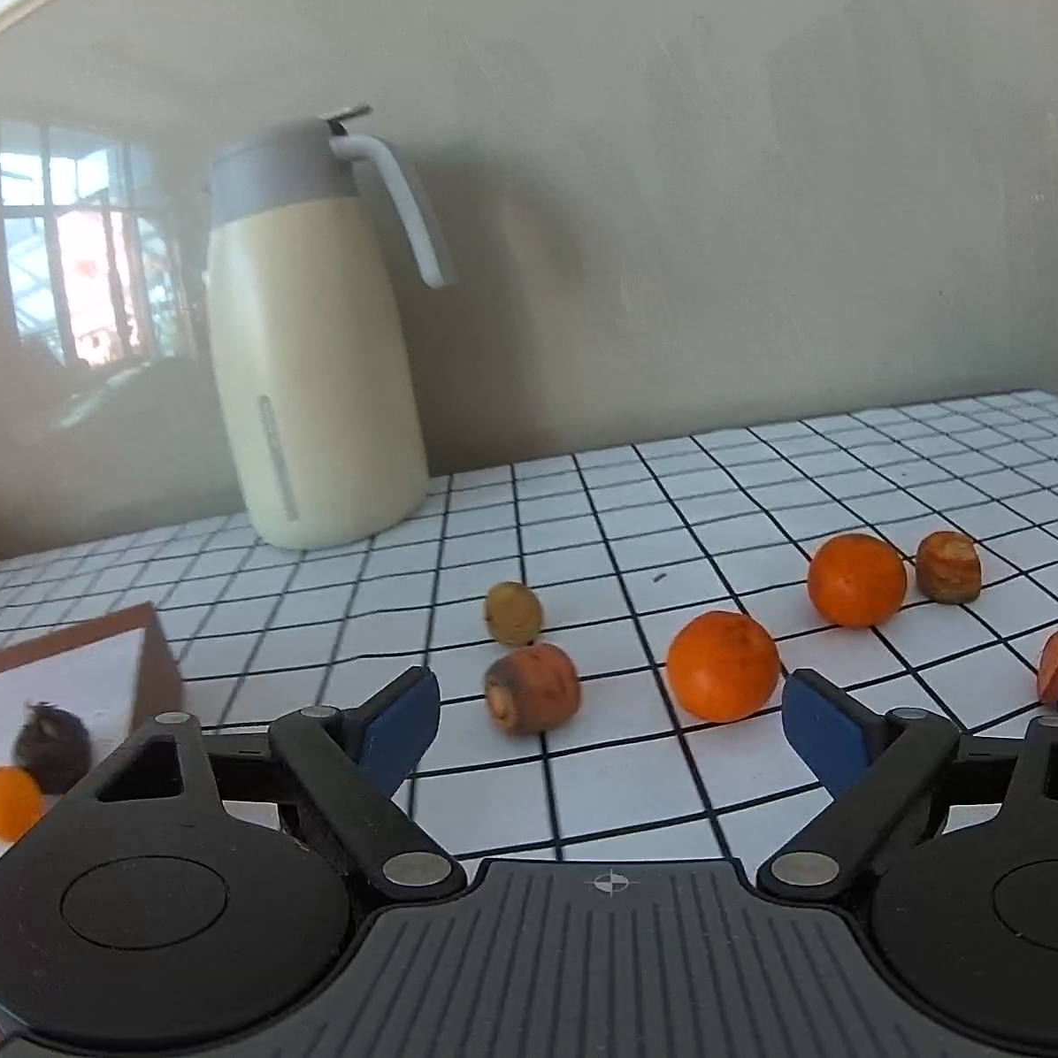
Putting the small orange fruit @ (723, 660) into the spot the small brownish fruit @ (948, 564) currently occupies means moving it which way in the image, left or right?
1) right 2) left
1)
Once the image is turned upside down by a half-turn rotation, is the cream thermos jug on the right or left of the small orange fruit @ (723, 660)?
1) right 2) left
1)
Using a camera frame where z increases straight out from the lens, is the z value of the cream thermos jug smaller than that of the small orange fruit @ (723, 660)?
1) no 2) yes
1)
Suppose a toss meant for the cream thermos jug hit the small brownish fruit @ (948, 564) instead. Did it go wide to the left or right of the target, as seen by the camera?
1) left 2) right
2)
Assuming the small orange fruit @ (723, 660) and the cream thermos jug were identical in real size, which would cover fewer pixels, the small orange fruit @ (723, 660) or the cream thermos jug?
1) the small orange fruit 2) the cream thermos jug
2)
